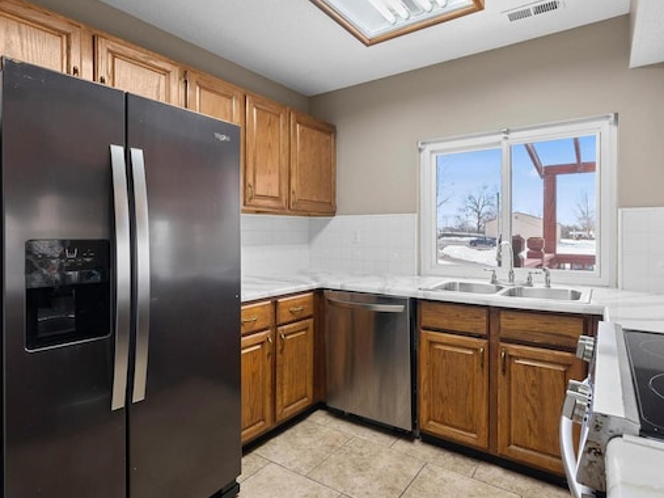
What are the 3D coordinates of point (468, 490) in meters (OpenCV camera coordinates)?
(0.65, 1.14, 1.88)

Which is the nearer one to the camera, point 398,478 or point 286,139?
point 398,478

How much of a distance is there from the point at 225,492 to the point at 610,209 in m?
2.54

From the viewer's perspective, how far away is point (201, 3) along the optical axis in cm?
210

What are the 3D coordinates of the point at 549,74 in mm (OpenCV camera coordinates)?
(1349, -1085, 2421)

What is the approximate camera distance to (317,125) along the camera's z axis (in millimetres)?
3128

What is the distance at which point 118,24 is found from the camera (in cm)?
218

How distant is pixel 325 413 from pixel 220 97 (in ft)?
6.99

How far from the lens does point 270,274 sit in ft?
10.3

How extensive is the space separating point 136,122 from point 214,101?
97cm

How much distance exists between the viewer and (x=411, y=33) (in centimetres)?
227

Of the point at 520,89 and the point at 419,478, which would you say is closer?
the point at 419,478

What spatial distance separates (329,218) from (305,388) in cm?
144

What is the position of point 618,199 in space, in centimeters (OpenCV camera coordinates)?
(164, -28, 223)

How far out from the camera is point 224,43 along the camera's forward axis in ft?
8.32

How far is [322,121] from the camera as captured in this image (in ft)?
10.6

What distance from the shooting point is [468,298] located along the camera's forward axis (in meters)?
2.09

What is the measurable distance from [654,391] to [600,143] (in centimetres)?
202

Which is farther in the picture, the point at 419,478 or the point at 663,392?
the point at 419,478

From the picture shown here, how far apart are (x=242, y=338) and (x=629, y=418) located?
5.77 ft

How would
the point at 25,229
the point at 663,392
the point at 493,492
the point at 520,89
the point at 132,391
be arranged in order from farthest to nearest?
the point at 520,89
the point at 493,492
the point at 132,391
the point at 25,229
the point at 663,392

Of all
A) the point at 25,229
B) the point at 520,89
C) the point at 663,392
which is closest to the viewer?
the point at 663,392

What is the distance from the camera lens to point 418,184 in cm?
296
